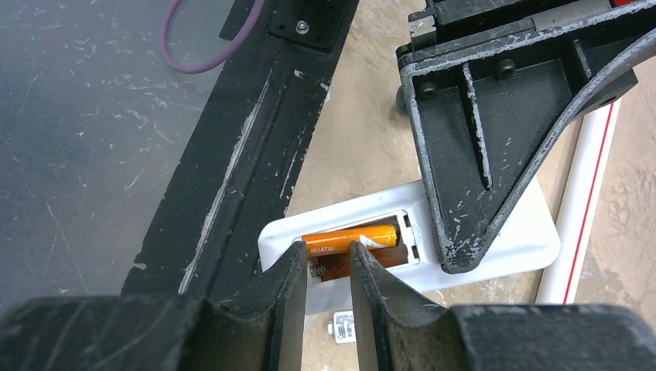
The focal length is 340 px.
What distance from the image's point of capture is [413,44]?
0.13 metres

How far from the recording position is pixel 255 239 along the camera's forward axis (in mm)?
293

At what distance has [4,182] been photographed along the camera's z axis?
0.982ft

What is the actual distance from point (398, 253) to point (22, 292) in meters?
0.32

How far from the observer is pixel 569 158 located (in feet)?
1.04

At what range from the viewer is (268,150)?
12.40 inches

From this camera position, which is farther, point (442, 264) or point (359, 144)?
point (359, 144)

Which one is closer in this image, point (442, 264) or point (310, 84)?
point (442, 264)

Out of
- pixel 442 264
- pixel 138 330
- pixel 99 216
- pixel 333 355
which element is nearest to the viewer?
pixel 138 330

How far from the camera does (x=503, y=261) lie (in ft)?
0.43

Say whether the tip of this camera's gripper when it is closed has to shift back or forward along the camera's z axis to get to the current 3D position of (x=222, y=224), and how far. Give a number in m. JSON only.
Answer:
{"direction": "forward", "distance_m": 0.146}

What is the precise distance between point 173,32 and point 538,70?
13.65 inches

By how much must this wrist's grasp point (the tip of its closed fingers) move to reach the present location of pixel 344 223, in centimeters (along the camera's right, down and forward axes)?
(0.7, -1.1, 0.5)

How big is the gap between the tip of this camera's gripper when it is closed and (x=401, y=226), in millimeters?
33

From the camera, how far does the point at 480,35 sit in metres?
0.12

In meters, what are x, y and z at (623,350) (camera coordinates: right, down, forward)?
(0.027, 0.015, 0.031)

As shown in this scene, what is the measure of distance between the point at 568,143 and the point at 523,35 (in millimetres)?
258

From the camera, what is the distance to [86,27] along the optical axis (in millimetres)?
344

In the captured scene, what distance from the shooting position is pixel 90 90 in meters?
0.33

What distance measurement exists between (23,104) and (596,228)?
0.55 m

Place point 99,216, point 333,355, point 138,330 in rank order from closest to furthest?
point 138,330 → point 333,355 → point 99,216

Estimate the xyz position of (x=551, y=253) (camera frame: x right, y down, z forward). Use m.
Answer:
(0.085, 0.025, 0.130)

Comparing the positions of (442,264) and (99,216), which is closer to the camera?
(442,264)

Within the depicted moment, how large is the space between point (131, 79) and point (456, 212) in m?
0.34

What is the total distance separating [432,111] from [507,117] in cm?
2.8

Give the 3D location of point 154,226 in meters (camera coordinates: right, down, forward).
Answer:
(-0.157, 0.031, 0.292)

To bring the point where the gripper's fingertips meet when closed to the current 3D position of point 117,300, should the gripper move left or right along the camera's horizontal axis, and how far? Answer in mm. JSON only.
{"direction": "left", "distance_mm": 21}
